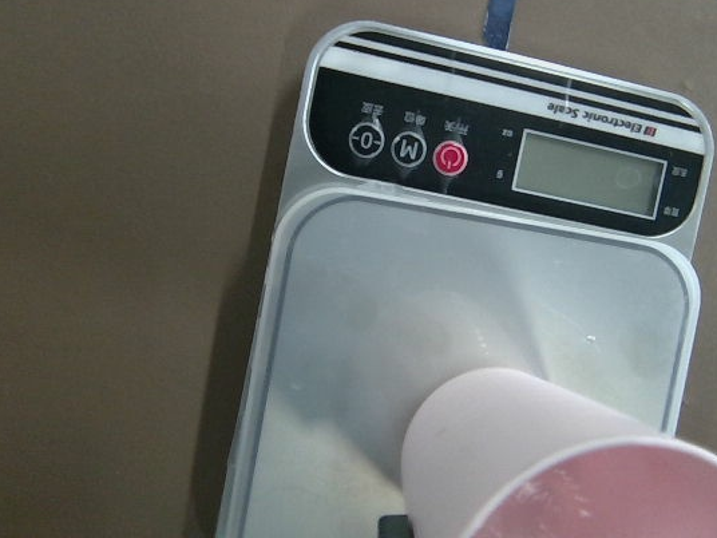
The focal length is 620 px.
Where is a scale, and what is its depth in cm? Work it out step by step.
Position in the image: (492, 209)
Endpoints: (267, 274), (688, 355)
Size in the image = sqrt((688 - 267)^2 + (355 - 274)^2) = 429 px
Actual size ≈ 14.4 cm
Distance = focal length * actual size / size in the image = 620 * 14.4 / 429 = 20.8 cm
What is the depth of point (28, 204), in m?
0.211
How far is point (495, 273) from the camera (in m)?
0.200
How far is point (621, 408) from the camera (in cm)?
21.0
